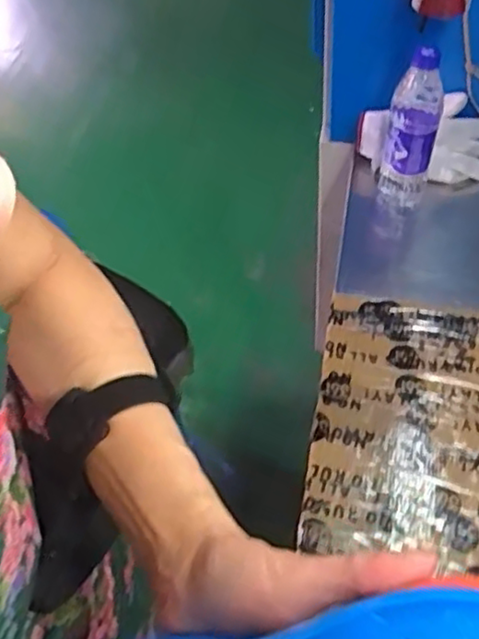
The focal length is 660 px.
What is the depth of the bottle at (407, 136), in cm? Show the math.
Edge pixels: (431, 47), (393, 202)
Real span: about 20.1 cm
Span in the image = sqrt((431 - 393)^2 + (202 - 47)^2) = 160 px
Distance from the camera = focal length * real span / span in the image = 660 * 20.1 / 160 = 82.9 cm
